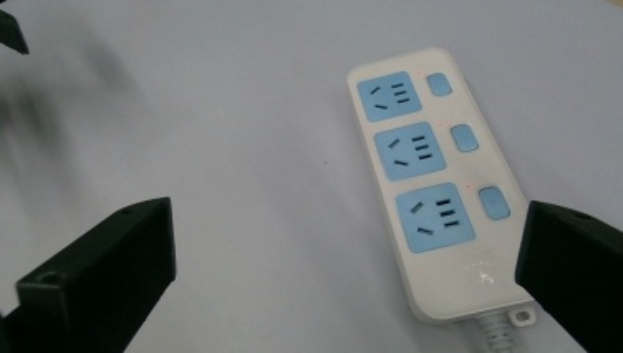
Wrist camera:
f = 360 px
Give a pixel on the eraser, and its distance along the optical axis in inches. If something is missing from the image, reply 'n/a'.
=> n/a
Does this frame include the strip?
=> Yes.
